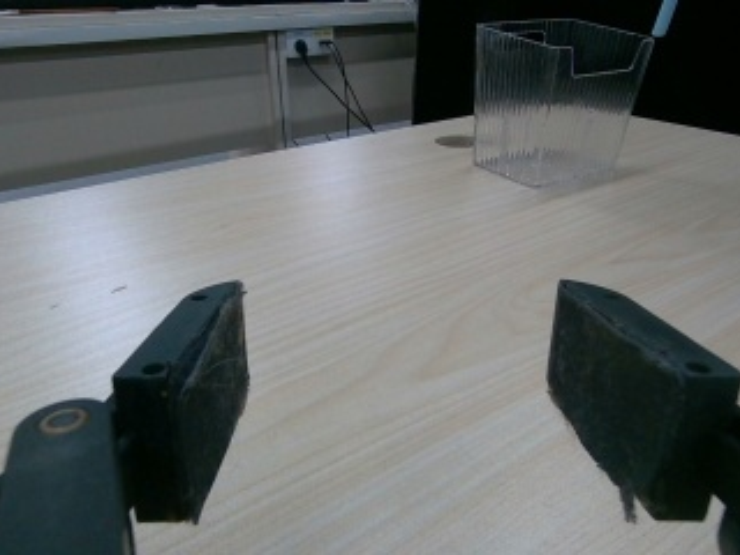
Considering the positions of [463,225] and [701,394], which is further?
[463,225]

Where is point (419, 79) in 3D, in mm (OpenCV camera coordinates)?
(146, -587, 1492)

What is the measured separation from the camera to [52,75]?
4.046ft

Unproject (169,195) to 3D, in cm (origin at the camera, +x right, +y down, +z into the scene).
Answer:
(-16.1, -6.6, 39.9)

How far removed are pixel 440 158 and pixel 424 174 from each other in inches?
1.95

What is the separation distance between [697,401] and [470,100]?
147.1 centimetres

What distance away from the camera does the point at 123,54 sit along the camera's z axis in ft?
4.281

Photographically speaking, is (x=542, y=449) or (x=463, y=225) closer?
(x=542, y=449)

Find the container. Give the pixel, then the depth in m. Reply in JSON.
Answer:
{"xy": [556, 98], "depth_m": 0.366}

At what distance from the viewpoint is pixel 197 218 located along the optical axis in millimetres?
358

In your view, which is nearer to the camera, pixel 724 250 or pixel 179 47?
pixel 724 250

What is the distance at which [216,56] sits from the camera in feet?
4.731

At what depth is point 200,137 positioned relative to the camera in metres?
1.516

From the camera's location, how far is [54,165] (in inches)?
51.92

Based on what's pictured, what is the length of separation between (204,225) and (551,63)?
26.8 cm

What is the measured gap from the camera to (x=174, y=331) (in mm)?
78

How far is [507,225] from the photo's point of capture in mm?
345

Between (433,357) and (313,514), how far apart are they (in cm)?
9.0
